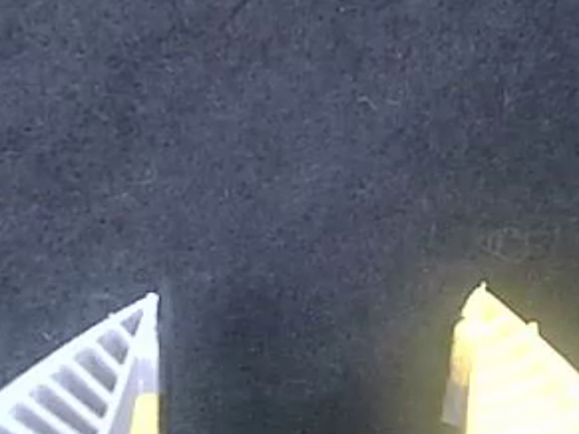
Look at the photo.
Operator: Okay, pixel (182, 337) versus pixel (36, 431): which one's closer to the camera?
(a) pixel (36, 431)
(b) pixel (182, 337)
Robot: a
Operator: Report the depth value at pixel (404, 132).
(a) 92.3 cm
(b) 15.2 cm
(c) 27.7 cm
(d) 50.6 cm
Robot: b
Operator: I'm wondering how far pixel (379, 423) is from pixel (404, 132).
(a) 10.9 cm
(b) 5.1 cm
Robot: b
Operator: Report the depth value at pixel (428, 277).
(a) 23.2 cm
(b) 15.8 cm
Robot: b
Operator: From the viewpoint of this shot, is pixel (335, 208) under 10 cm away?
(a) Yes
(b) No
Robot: b
